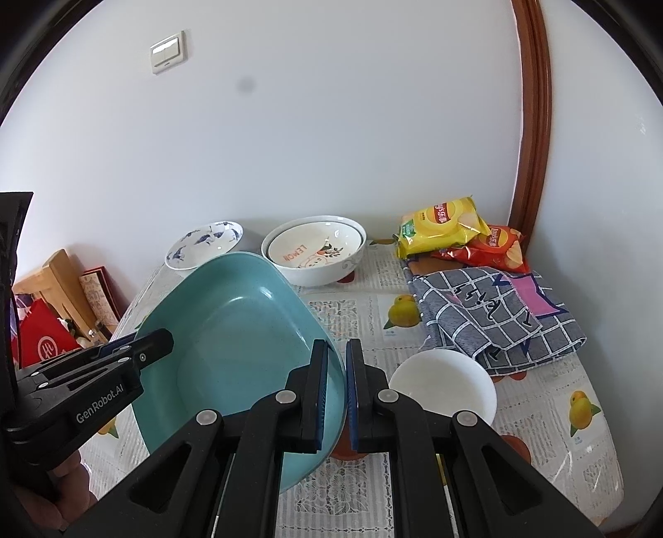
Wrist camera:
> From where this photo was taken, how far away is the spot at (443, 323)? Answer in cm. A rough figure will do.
31 cm
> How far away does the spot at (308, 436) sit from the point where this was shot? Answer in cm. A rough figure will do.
6 cm
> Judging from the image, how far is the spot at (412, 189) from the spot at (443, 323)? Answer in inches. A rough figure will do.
14 in
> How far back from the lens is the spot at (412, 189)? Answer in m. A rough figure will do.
0.53 m
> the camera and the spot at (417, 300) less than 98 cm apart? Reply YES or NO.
YES
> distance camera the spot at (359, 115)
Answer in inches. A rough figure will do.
17 in
